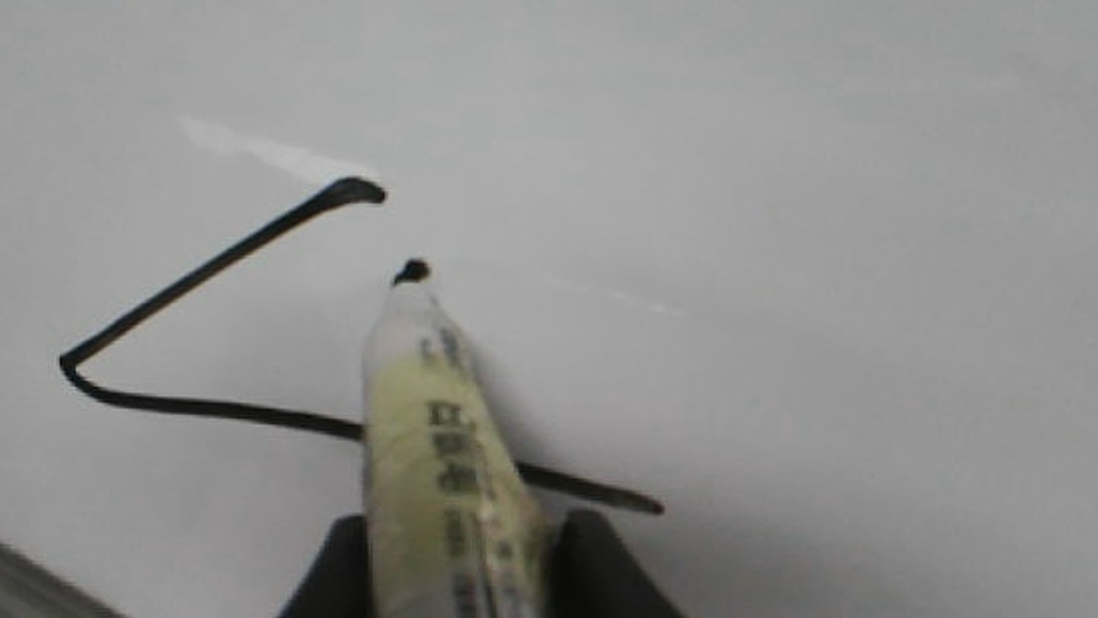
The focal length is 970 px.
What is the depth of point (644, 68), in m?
0.14
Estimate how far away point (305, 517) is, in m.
0.18
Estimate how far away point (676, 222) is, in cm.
14.6
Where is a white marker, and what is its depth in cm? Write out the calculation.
Position in the image: (457, 531)
Opposite edges: (371, 549), (546, 540)
Size in pixels = sqrt((546 - 371)^2 + (549 - 540)^2) = 175 px
Real size: about 1.9 cm
Distance = focal length * real size / size in pixels = 970 * 1.9 / 175 = 10.5 cm
